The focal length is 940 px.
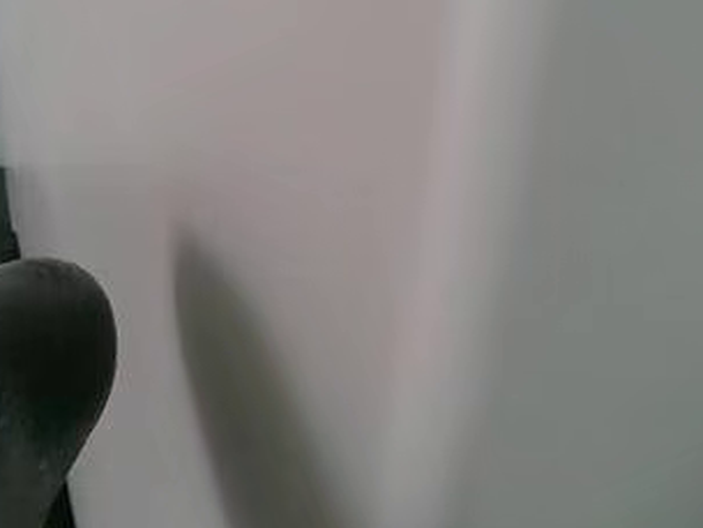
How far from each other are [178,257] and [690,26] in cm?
6.8

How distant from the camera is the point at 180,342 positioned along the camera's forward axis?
11.3 cm

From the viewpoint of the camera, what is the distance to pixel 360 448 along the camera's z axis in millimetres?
69

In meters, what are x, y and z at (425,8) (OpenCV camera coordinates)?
(0.004, -0.015, 0.056)

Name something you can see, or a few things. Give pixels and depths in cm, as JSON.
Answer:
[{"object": "white panel", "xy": [480, 155], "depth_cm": 5.5}]

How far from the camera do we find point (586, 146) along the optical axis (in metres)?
0.056

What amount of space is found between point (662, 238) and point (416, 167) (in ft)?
0.053

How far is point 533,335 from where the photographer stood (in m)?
0.060

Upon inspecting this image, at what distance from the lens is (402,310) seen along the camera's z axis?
0.199 feet

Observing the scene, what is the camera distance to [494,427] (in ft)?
0.203

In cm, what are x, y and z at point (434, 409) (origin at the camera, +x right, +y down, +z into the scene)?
(0.5, 0.9, 6.1)

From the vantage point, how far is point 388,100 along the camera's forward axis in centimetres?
6.0

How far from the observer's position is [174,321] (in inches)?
4.57
